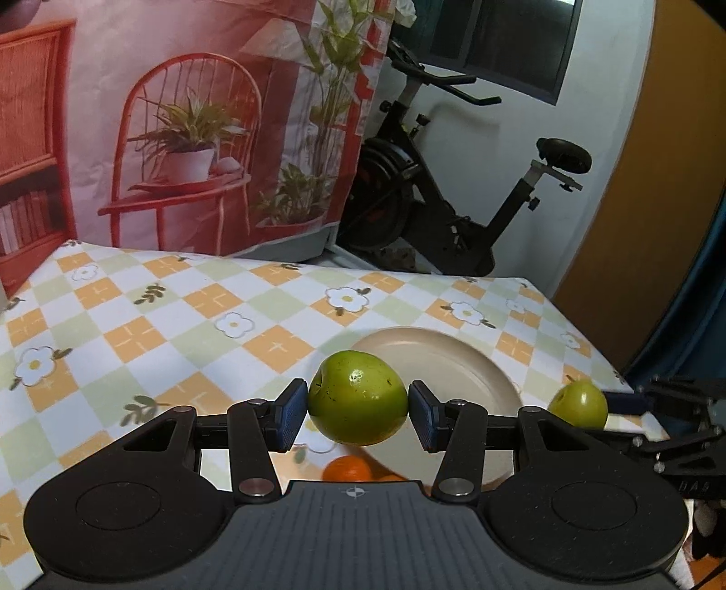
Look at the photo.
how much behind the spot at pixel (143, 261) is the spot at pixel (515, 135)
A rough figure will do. around 77 centimetres
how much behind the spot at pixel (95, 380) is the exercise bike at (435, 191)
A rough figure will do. around 98 centimetres
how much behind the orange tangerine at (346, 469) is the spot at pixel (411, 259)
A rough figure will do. around 126 centimetres
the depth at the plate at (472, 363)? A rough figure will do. around 37 centimetres
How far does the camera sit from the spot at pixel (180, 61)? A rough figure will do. around 52 centimetres
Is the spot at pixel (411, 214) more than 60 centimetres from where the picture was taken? yes
